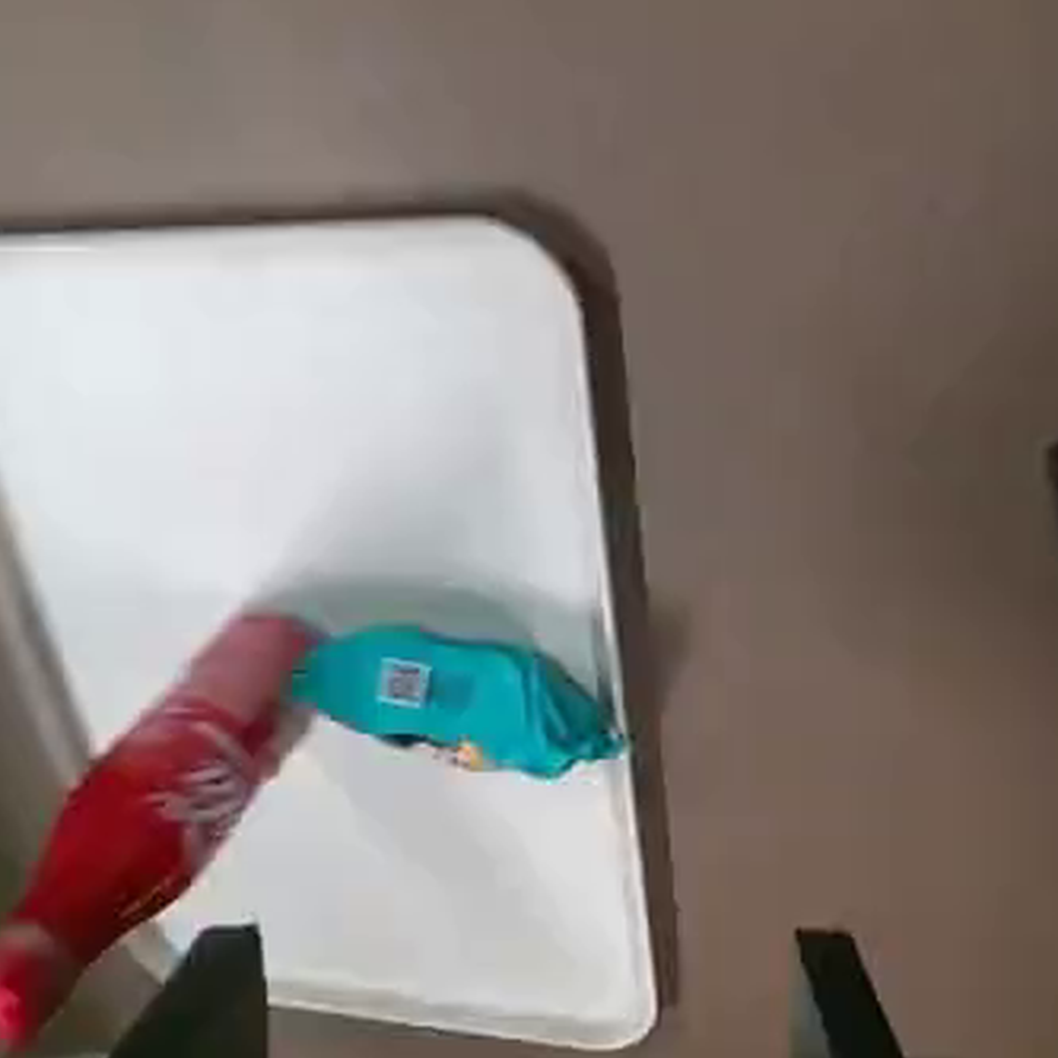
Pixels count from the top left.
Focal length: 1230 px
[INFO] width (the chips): 0.04 m
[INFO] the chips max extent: 0.12 m
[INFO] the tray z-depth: 0.45 m
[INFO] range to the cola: 0.39 m
